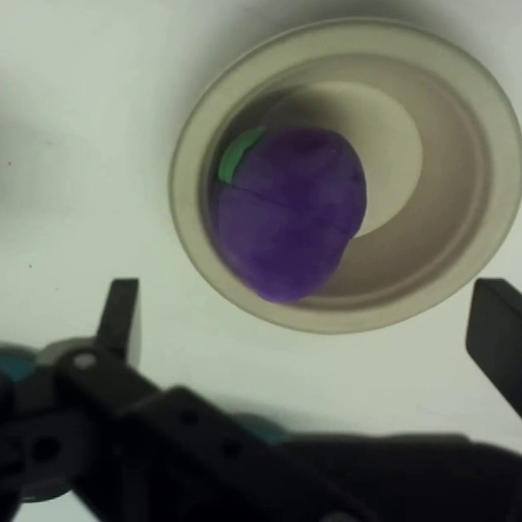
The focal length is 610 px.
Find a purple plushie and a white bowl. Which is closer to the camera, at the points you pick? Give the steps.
Purple plushie: at (291, 209), depth: about 25.5 cm
White bowl: at (365, 78), depth: about 28.1 cm
Comparison: 25.5 < 28.1
Answer: purple plushie
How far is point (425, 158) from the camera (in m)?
0.303
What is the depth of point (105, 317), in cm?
13.4
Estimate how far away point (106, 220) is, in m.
0.345
